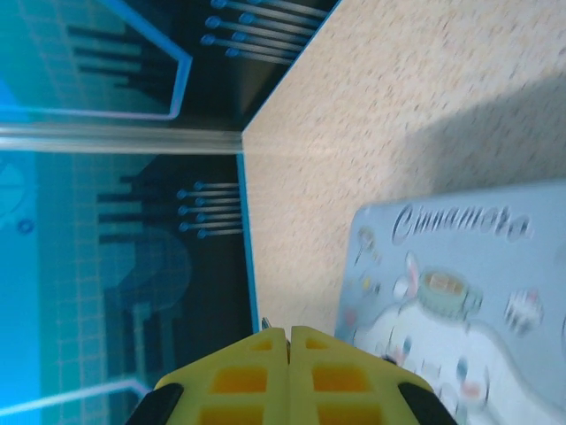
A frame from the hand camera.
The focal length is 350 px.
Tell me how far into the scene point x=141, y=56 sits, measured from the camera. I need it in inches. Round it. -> 20 in
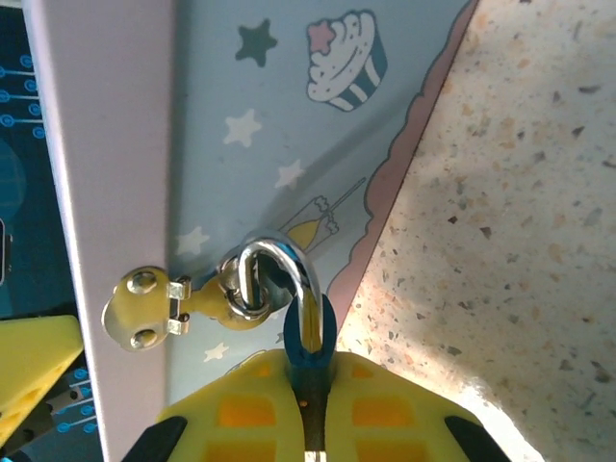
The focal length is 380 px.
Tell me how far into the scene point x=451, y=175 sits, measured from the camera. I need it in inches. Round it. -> 3 in
